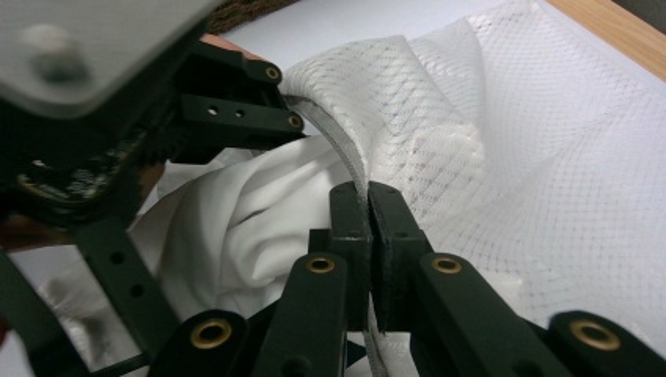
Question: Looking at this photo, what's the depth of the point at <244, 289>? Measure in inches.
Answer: 4.8 in

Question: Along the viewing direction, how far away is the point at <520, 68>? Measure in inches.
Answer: 10.7 in

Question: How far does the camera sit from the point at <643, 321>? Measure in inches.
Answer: 7.4 in

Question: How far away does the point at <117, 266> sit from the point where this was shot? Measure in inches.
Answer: 2.7 in

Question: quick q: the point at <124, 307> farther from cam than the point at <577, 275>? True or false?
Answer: false

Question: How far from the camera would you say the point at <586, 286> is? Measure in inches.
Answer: 7.7 in

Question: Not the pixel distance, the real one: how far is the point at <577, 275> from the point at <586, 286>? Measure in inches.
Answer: 0.3 in

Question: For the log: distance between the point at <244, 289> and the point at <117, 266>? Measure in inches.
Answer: 2.3 in

